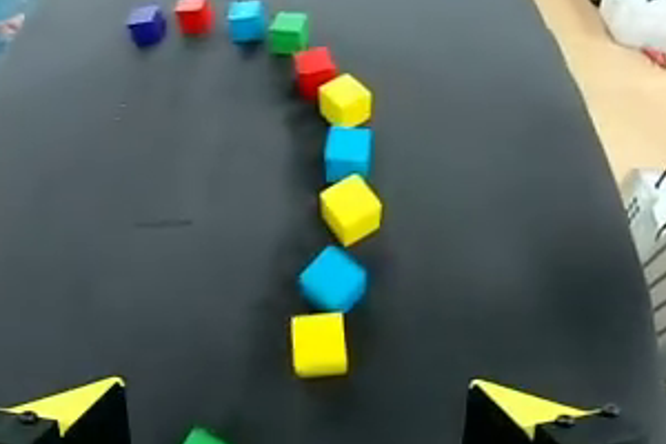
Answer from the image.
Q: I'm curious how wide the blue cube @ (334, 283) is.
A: Maybe 1.5 inches.
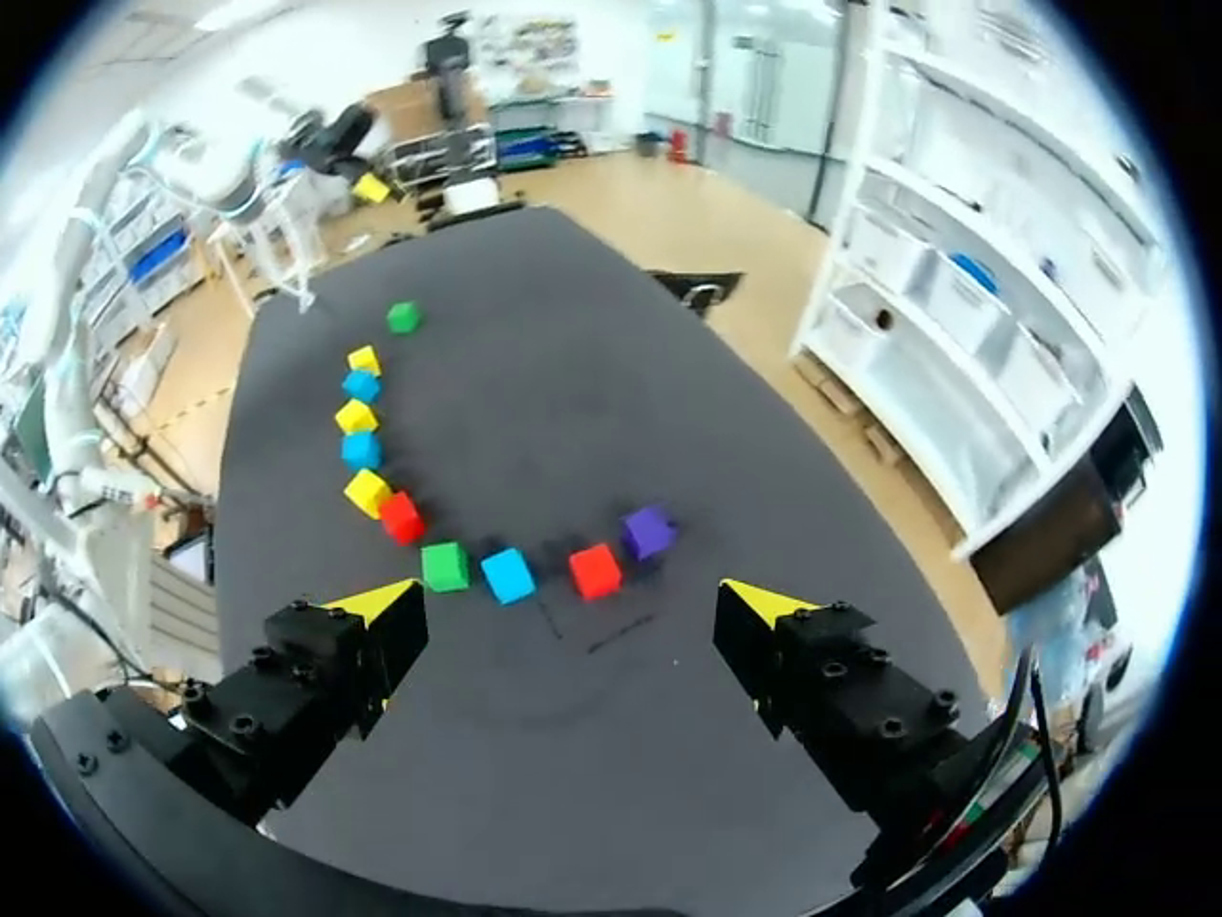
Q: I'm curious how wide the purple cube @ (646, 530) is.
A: Maybe 1.5 inches.
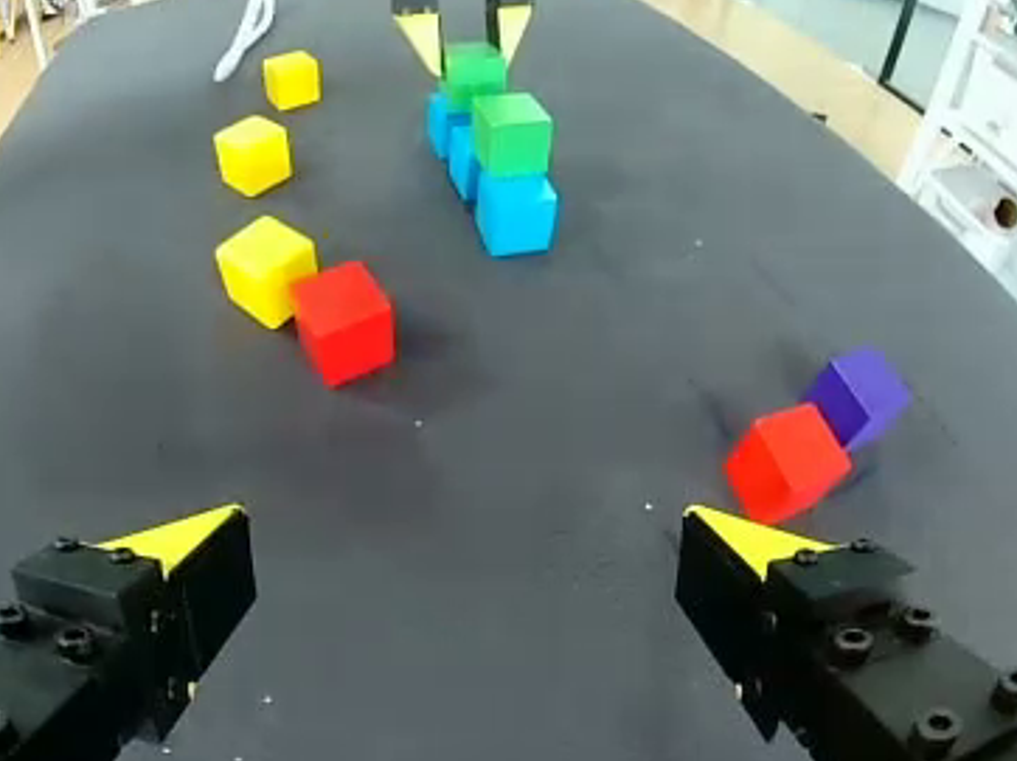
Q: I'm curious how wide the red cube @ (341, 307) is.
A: Maybe 1.3 inches.
